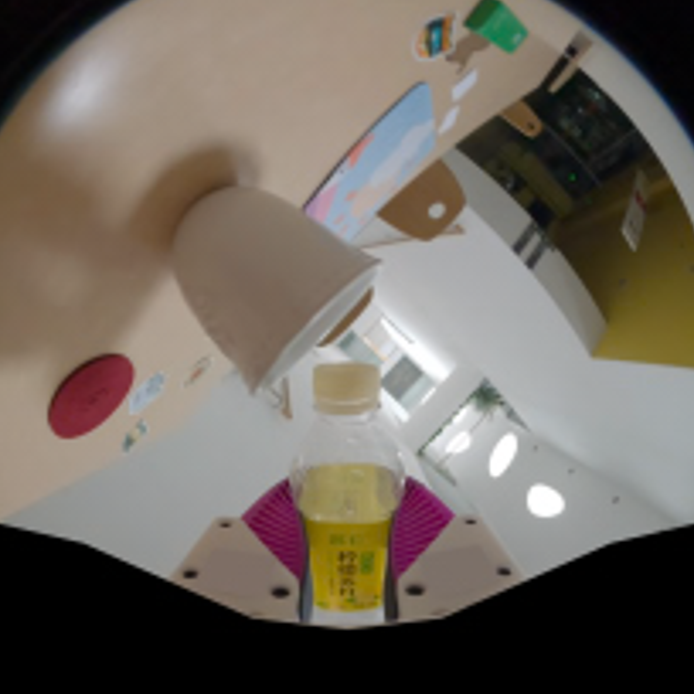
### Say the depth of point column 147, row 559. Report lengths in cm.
85.9 centimetres

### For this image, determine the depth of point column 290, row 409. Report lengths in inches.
143.8 inches

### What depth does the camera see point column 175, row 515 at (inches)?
49.2 inches

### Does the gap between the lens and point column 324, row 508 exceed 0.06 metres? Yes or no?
yes

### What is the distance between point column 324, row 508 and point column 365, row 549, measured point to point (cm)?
2.7 centimetres

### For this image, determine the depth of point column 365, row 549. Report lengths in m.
0.104 metres

